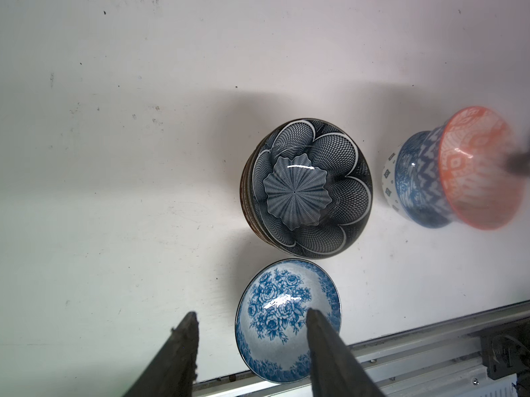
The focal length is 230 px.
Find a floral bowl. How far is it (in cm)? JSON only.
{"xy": [305, 183], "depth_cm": 23.8}
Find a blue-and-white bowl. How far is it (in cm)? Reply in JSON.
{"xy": [291, 286], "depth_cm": 28.2}
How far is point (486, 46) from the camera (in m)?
0.409
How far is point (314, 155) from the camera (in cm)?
22.9
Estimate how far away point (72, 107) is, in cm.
24.6
